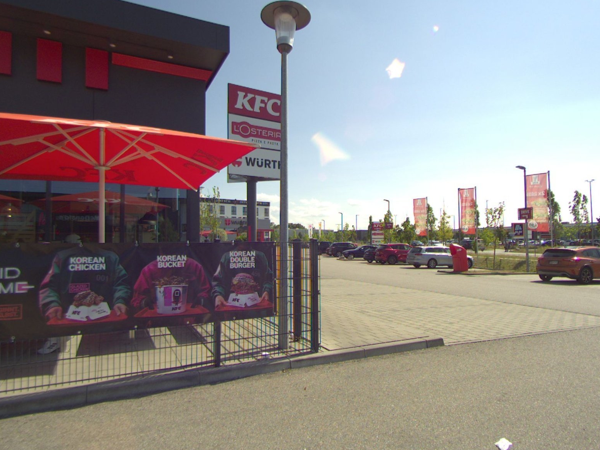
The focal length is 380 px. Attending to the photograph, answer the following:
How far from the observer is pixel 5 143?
18.6 feet

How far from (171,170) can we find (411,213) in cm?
3805

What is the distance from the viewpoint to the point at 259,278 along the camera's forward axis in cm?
410

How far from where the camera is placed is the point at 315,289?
10772 millimetres

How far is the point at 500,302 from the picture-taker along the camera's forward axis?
9029 millimetres

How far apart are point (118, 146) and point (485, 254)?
3735 cm

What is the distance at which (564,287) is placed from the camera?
507 inches

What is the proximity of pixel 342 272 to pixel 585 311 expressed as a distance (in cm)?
1066

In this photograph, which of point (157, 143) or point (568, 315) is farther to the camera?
point (568, 315)

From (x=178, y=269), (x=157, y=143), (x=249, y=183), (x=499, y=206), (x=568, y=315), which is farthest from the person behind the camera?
(x=249, y=183)

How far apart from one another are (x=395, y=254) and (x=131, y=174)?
25.3 m

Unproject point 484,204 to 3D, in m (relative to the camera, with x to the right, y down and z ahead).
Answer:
(14.79, -1.57, 31.33)

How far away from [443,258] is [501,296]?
16327 mm

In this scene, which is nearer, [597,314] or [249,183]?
[597,314]

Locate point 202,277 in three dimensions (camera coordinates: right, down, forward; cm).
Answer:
(-102, 53, 391)

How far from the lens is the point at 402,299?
9.10 metres

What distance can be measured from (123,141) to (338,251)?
39890 millimetres

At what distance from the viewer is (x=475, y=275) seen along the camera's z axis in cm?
1752

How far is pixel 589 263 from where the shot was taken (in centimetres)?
1612

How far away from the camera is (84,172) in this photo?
7.36m

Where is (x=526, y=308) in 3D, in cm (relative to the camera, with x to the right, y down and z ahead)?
(475, 170, 824)

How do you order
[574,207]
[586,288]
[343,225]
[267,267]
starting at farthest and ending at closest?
1. [343,225]
2. [574,207]
3. [586,288]
4. [267,267]
